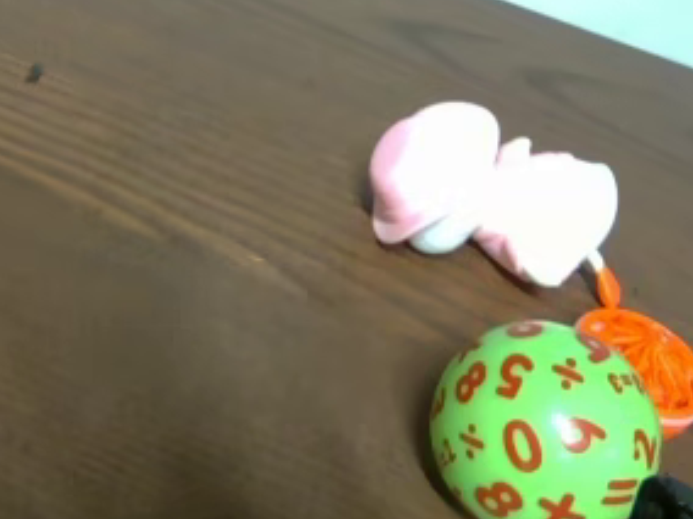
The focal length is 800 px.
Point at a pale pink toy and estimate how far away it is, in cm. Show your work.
Position in the image: (464, 188)
Edge pixels: (374, 158), (610, 222)
Apparent span = √((610 − 374)² + (222 − 158)²) = 245 px
Physical span ≈ 10.1 cm
Distance = focal length × physical span / apparent span = 800 × 10.1 / 245 = 33.0 cm
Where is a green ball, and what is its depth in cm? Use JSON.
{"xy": [547, 442], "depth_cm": 21.2}
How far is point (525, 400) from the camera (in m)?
0.217
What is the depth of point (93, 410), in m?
0.251
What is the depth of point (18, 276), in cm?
28.3
